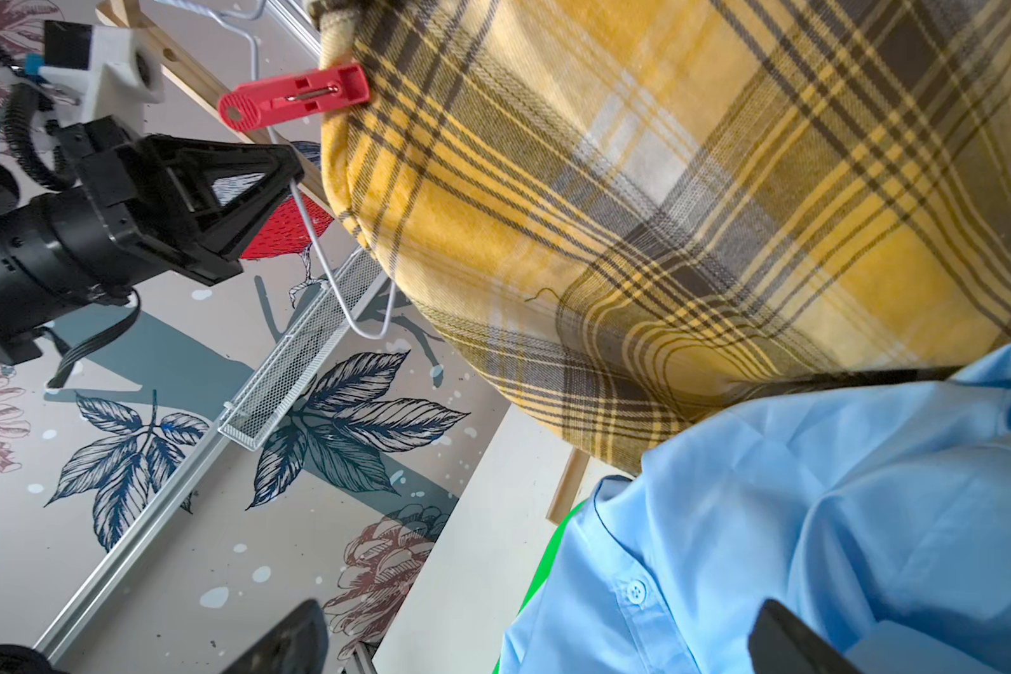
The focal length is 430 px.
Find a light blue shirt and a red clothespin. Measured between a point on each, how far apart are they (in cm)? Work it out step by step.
Light blue shirt: pixel (933, 514), depth ~ 16.3 cm
Red clothespin: pixel (281, 99), depth ~ 16.6 cm
Difference across the image ~ 29.2 cm
Depth difference = 16.6 - 16.3 = 0.3 cm
Total distance = sqrt(difference across the image**2 + depth difference**2) = sqrt(29.2**2 + 0.3**2) = 29.2 cm
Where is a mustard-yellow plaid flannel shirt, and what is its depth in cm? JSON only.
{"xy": [692, 208], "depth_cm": 19.8}
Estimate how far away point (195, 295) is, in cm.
62.0
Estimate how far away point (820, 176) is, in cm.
19.5
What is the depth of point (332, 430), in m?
0.718
